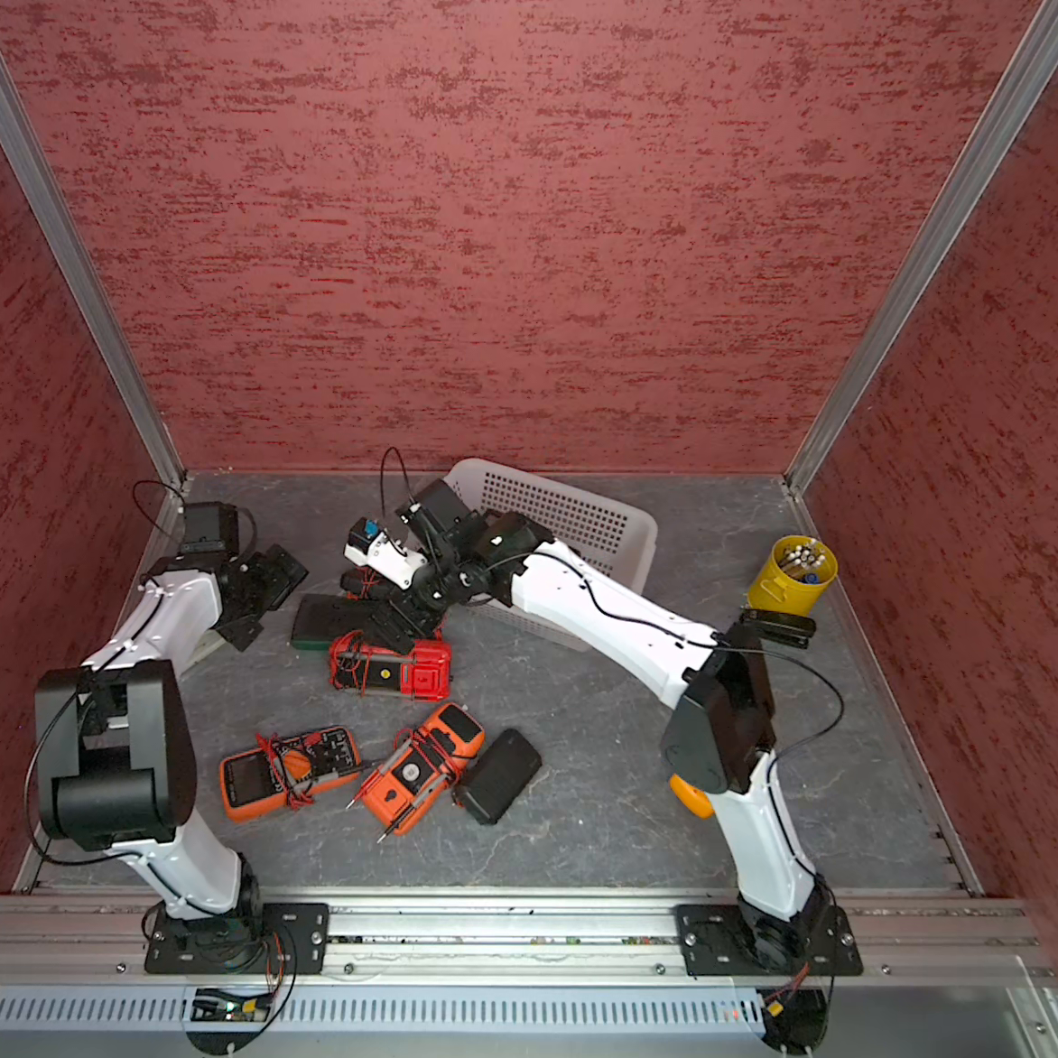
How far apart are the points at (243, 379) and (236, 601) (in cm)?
49.0
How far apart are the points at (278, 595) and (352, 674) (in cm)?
15.8
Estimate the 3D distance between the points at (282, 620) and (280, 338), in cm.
44.9
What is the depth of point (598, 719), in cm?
93.4
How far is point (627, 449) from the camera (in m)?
1.226
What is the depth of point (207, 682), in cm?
96.7
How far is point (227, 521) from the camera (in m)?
0.778
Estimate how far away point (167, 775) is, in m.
0.471
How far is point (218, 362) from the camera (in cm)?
108.2
